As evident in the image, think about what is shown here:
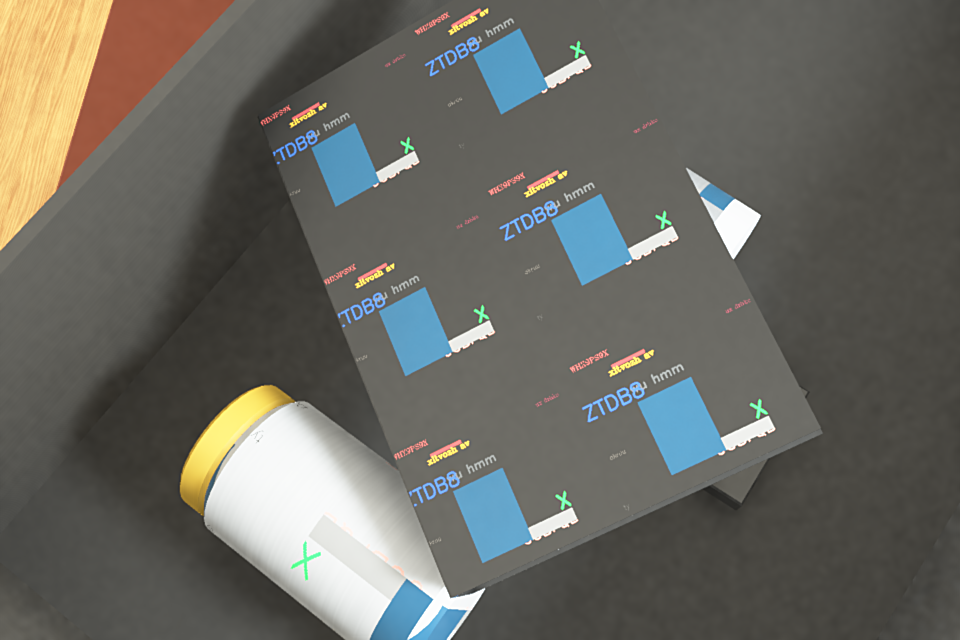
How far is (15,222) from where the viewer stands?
1.63 meters

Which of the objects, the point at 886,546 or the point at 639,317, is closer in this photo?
the point at 639,317

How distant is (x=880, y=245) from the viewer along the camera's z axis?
62.5 cm

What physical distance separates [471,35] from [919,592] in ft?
1.10

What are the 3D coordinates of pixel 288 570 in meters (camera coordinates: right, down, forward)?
(-0.083, 0.108, 0.489)

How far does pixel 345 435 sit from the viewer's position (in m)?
0.52

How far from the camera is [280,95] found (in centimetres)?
55.4

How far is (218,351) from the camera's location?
1.996 ft

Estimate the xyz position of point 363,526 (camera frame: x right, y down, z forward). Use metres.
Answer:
(-0.049, 0.088, 0.480)

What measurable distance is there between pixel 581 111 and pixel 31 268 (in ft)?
0.77

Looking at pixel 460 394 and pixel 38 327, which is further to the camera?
pixel 38 327

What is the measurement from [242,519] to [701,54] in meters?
0.38

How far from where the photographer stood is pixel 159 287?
56.6 centimetres

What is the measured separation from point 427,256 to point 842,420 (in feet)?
0.84

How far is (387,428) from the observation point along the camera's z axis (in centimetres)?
46.7

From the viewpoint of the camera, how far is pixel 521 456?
1.466ft

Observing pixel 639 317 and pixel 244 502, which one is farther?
pixel 244 502
